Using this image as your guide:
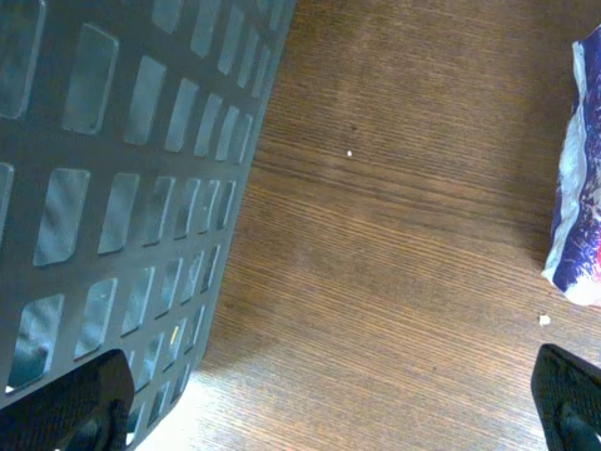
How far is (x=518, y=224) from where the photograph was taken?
0.229 m

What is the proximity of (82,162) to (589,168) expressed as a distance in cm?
20.6

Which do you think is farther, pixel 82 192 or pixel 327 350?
pixel 327 350

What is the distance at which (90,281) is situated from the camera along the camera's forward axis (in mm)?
135

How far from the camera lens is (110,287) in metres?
0.148

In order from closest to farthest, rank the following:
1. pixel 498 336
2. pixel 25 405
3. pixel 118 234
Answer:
pixel 25 405 → pixel 118 234 → pixel 498 336

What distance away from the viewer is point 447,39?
23.8 cm

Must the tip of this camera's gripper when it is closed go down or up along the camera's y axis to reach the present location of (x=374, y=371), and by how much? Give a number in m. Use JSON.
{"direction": "down", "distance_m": 0.060}

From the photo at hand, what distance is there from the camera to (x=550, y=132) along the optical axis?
22.3cm

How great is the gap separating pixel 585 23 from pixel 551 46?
0.021 m

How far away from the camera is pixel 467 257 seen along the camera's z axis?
239 mm

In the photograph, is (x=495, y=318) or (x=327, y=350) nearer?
(x=495, y=318)

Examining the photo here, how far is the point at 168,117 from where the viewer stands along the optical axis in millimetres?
151

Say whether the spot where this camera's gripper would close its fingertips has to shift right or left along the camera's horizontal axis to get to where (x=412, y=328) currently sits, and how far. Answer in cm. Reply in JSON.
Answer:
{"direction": "right", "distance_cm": 6.3}

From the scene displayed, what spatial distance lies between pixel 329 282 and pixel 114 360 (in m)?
0.184

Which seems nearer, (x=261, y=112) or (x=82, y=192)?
(x=82, y=192)

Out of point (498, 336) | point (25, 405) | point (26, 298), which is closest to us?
point (25, 405)

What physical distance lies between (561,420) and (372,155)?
7.68 inches

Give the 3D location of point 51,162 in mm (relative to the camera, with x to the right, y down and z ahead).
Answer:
(-62, -16, 108)

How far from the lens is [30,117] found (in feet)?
0.323

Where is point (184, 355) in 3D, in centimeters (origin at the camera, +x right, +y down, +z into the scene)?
(-6.6, 7.5, 24.1)

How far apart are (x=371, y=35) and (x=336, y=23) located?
2.5 centimetres

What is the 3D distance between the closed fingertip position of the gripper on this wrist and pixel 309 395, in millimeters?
195

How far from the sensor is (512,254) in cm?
23.1

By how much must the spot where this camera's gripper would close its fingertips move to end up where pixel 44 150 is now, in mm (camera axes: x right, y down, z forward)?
(-70, -52, 10)

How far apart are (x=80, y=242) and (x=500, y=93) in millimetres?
227

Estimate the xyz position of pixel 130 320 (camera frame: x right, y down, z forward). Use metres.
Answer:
(-0.066, 0.037, 0.166)
